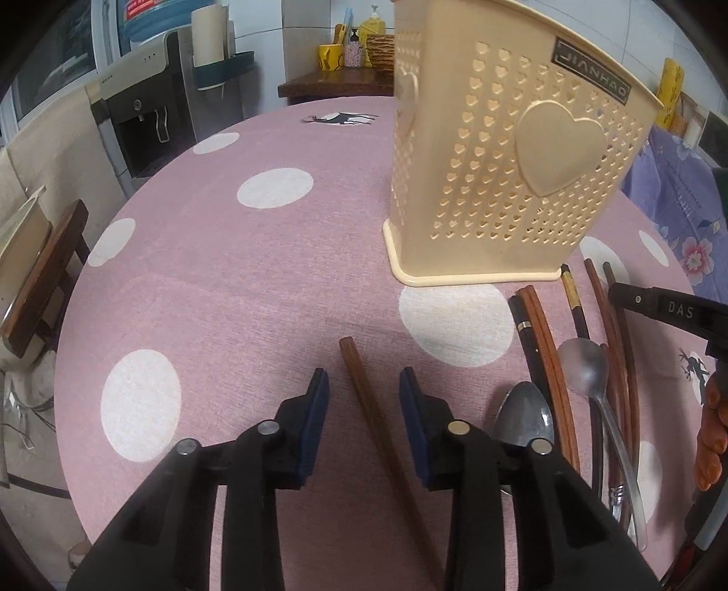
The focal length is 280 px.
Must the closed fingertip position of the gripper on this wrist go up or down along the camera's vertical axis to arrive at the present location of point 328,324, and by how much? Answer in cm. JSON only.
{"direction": "up", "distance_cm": 2.4}

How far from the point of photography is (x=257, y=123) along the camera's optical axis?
13.21 inches

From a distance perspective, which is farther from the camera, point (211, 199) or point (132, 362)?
point (211, 199)

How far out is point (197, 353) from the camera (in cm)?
13.3

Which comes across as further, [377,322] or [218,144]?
[218,144]

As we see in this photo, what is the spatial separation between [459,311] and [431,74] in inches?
4.82

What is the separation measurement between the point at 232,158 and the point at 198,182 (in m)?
0.053

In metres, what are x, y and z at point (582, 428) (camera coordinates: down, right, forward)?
(0.070, 0.123, 0.110)

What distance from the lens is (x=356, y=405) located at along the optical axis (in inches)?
4.83

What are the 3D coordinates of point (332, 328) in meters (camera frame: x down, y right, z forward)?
(0.012, -0.017, 0.145)

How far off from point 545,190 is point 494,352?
0.292 ft

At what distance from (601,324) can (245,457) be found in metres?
0.226

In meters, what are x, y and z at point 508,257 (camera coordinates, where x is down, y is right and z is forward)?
(-0.029, 0.087, 0.151)

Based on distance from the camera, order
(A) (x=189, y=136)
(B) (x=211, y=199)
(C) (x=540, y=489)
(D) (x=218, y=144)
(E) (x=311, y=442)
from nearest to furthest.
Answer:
(C) (x=540, y=489) → (E) (x=311, y=442) → (B) (x=211, y=199) → (D) (x=218, y=144) → (A) (x=189, y=136)

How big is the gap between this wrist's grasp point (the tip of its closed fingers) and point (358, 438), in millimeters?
30

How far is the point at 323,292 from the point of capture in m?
0.158

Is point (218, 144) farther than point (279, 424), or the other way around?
point (218, 144)

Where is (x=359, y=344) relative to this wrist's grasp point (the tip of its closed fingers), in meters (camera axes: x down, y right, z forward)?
(-0.015, -0.002, 0.010)

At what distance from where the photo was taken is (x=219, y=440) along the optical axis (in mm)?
108

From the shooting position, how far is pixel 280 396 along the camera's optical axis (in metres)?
0.123

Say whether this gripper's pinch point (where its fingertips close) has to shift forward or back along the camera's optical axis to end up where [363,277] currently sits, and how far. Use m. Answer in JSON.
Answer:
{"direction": "forward", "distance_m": 0.035}

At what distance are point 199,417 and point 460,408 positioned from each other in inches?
5.05

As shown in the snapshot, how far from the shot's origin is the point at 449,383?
5.09 inches

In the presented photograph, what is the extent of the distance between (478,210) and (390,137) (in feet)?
0.775

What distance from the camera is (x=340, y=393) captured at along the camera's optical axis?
0.126 meters

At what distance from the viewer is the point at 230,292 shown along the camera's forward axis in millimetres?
157

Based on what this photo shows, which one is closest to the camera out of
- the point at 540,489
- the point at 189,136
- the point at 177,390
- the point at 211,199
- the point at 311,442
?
the point at 540,489
